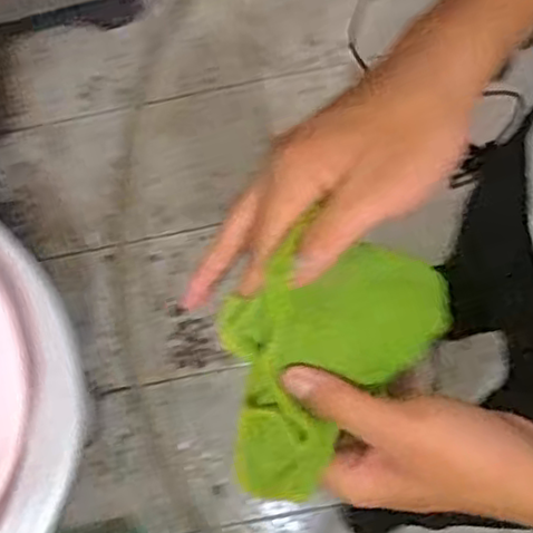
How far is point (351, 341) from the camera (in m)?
0.32
